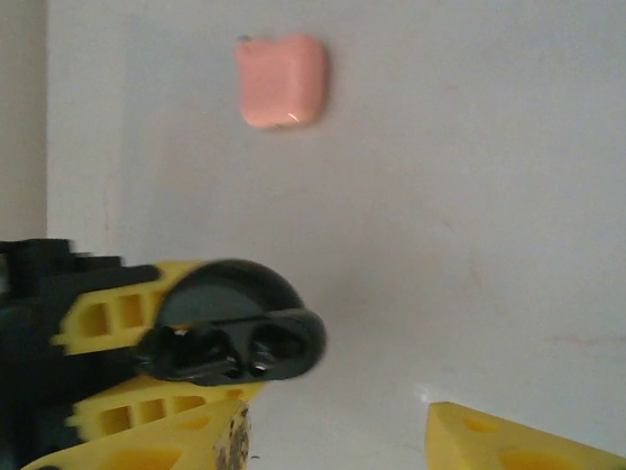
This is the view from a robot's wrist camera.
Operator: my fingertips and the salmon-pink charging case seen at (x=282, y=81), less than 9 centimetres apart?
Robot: nope
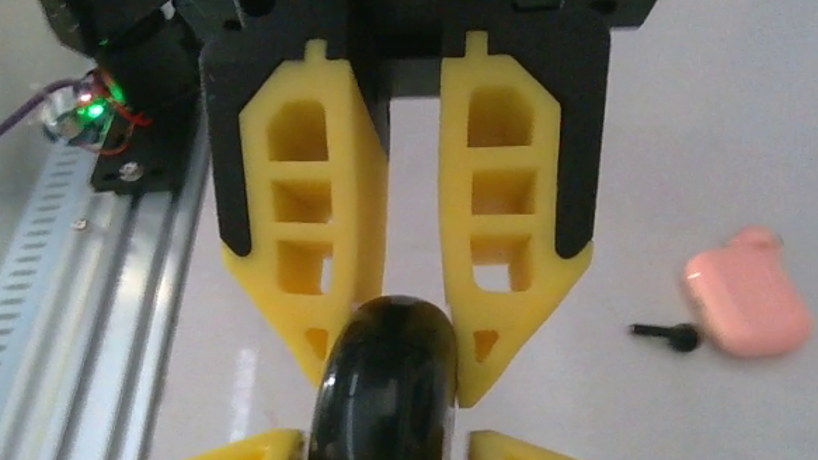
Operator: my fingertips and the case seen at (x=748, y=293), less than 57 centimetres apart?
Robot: yep
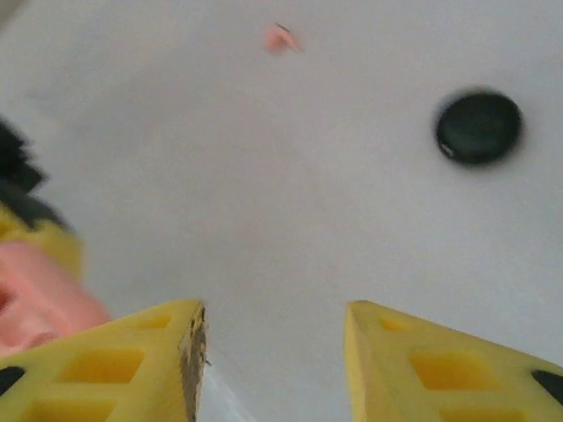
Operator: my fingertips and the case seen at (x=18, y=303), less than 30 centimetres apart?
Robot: yep
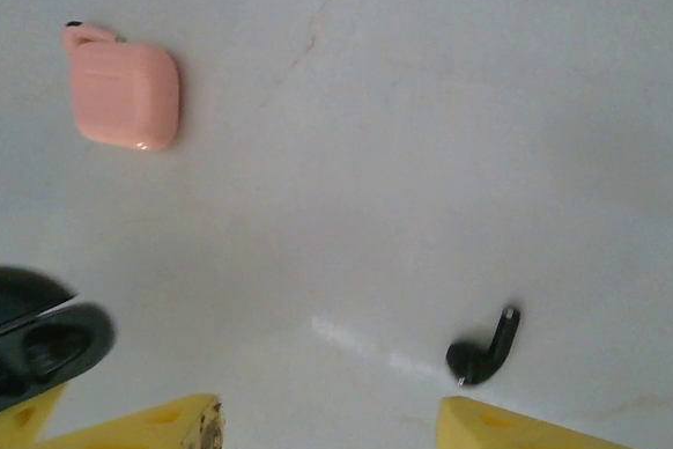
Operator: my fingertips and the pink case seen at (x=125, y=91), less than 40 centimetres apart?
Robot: yep
